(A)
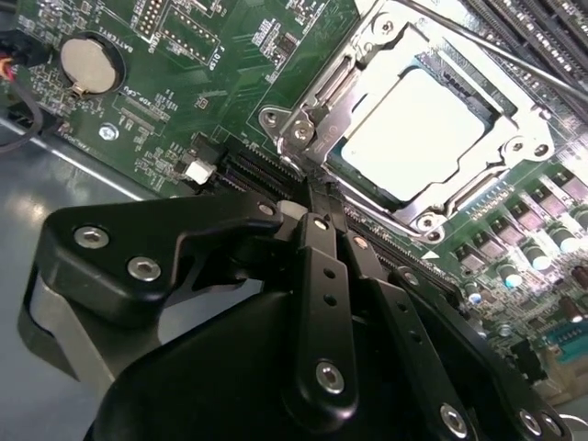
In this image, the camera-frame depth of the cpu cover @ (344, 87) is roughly 5.2 in.
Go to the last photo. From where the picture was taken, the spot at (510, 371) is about 3.5 in away.
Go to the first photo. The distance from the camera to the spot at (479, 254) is 6.9 in.
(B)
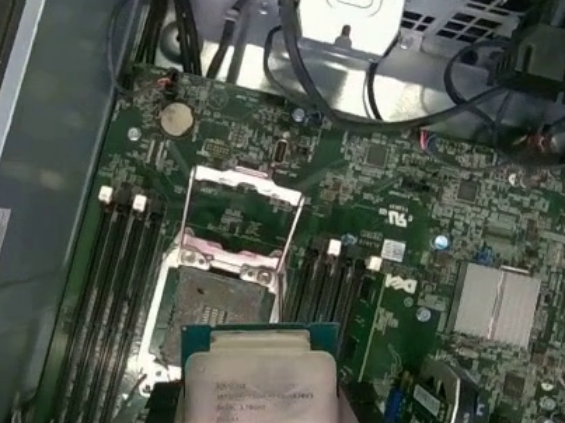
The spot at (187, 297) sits 12.9 in from the camera.
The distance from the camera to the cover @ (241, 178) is 11.4 in.
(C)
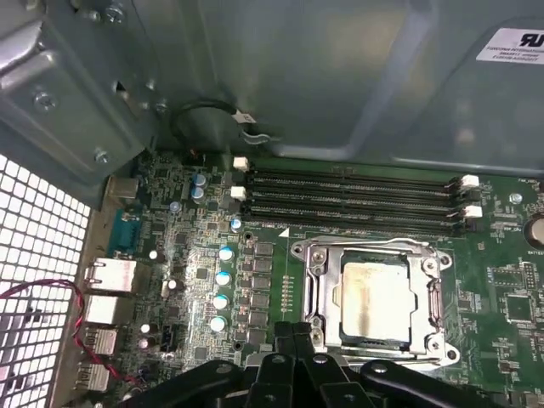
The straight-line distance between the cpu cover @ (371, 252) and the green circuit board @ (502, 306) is 3.4 in.
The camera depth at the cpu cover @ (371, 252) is 8.3 in.
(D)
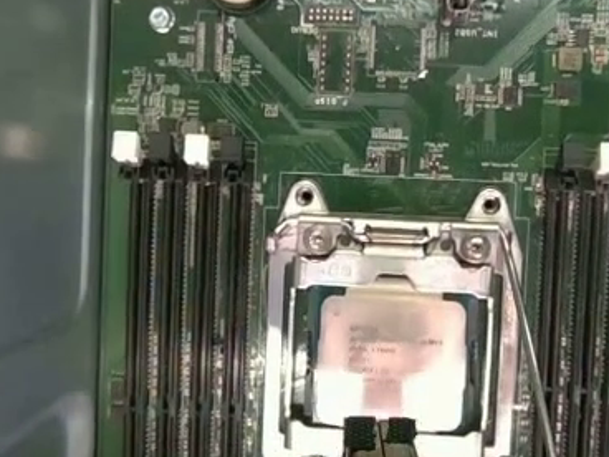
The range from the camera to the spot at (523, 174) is 7.6 in.
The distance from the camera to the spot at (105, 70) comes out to 8.0 in.
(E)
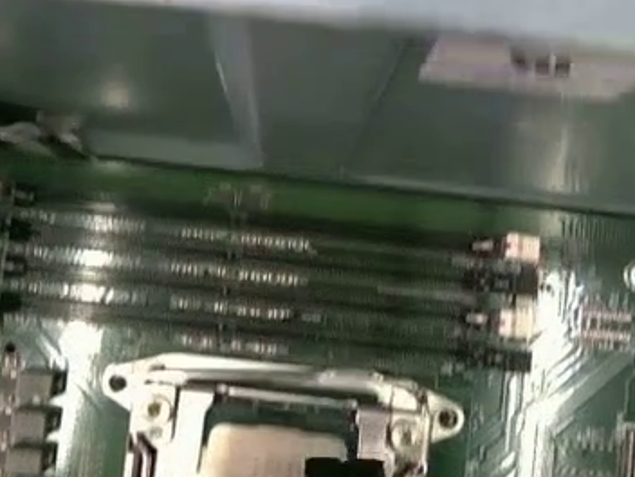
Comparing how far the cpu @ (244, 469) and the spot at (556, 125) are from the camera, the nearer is the spot at (556, 125).
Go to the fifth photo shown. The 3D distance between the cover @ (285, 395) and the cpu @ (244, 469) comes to 0.9 in.
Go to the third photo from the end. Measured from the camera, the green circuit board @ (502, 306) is 8.1 in away.
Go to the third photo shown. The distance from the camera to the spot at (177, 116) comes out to 7.1 in.
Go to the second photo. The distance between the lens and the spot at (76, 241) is 12.8 in.
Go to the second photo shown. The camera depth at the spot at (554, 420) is 13.6 in.
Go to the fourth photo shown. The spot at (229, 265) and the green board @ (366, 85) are 2.7 in apart.
